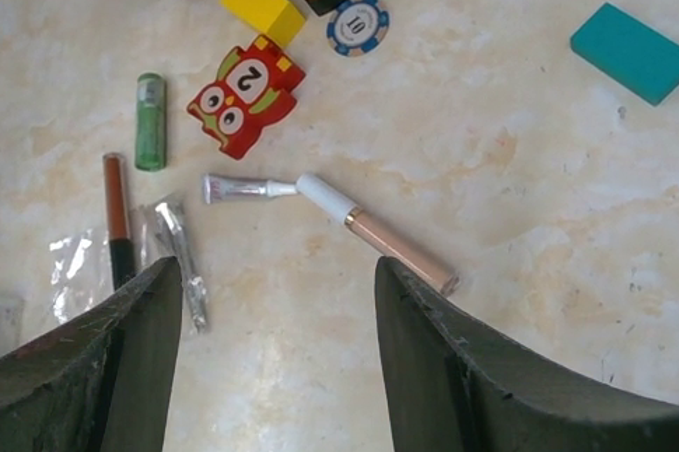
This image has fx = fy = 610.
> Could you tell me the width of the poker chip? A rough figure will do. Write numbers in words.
four centimetres
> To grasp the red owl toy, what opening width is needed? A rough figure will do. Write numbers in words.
seven centimetres
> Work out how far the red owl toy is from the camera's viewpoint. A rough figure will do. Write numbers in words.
thirty-seven centimetres
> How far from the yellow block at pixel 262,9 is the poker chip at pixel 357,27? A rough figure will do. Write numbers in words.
six centimetres
